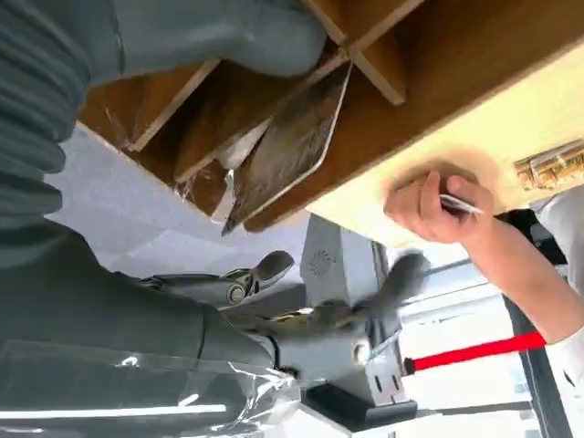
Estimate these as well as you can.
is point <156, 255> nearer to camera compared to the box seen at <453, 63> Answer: no
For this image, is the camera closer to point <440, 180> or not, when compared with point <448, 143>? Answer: no
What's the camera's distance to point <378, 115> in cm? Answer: Around 14.1 cm.
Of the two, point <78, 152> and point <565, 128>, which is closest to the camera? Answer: Should be point <565, 128>.
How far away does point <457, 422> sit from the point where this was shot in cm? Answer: 317.6 cm or so.
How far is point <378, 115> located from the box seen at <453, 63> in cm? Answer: Roughly 3.1 cm.
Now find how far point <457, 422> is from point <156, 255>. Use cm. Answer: Around 275.7 cm.
